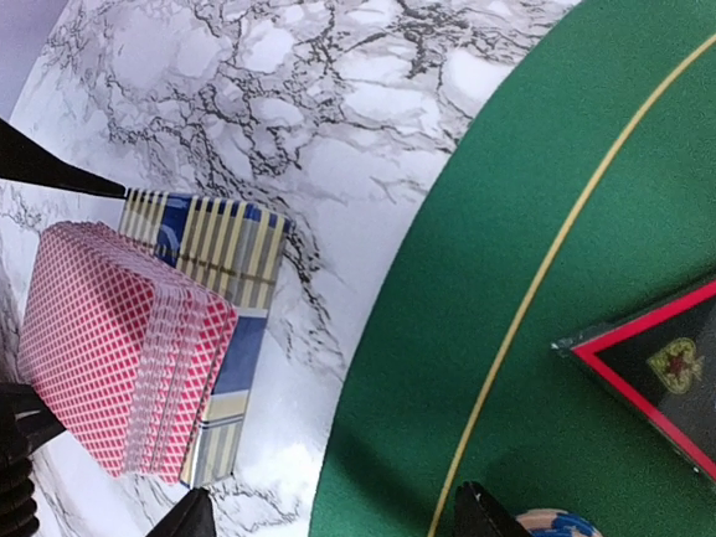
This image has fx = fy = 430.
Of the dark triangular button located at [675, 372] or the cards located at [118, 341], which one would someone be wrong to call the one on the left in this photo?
the dark triangular button
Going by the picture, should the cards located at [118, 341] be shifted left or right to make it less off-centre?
right
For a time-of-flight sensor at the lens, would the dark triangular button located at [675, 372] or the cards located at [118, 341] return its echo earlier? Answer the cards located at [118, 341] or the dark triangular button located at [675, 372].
the dark triangular button
